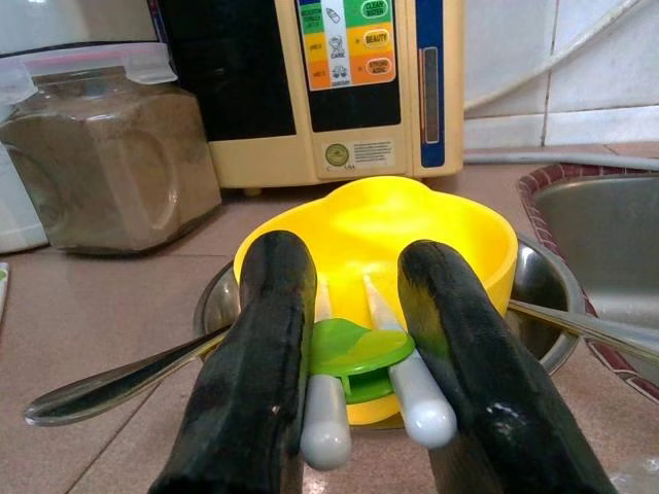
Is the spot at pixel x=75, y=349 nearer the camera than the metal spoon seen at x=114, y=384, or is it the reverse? The metal spoon seen at x=114, y=384
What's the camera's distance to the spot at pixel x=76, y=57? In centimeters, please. 26 cm
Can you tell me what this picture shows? Two black gripper fingers reach over a tiled counter around a white and green utensil, with bowls, a jar and an appliance beyond them.
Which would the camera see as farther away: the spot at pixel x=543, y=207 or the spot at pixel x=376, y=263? The spot at pixel x=543, y=207
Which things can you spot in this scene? There is a yellow bowl, a metal bowl, metal utensil handles, a white and green utensil, a jar of brown contents, a cream-coloured appliance, a hose and part of a sink.
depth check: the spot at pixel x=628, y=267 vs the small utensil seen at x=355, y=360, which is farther The spot at pixel x=628, y=267
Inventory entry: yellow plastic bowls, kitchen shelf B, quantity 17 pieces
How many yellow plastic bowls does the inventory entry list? The entry lists 17 pieces.
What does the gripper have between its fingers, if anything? A white and green two-pronged utensil
